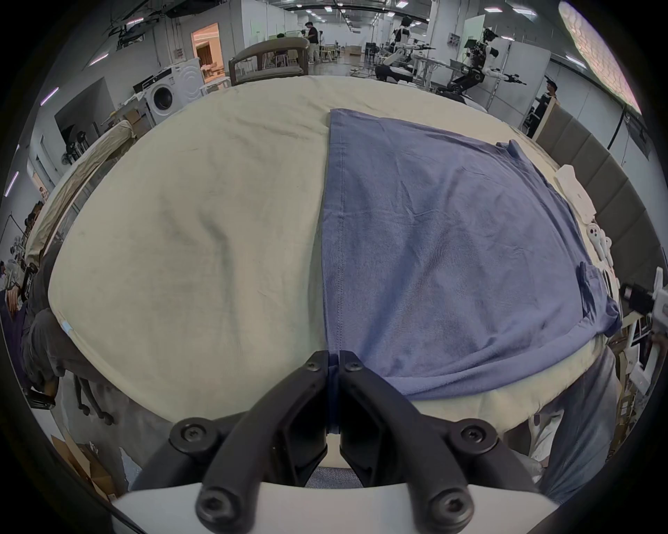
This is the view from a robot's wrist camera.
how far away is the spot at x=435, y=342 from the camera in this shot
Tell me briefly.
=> Maybe 156 mm.
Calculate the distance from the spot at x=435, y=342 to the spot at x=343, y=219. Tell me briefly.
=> It comes to 149 mm.
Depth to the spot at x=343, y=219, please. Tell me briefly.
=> The depth is 196 mm.
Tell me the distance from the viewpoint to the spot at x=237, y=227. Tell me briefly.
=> Its depth is about 185 mm.
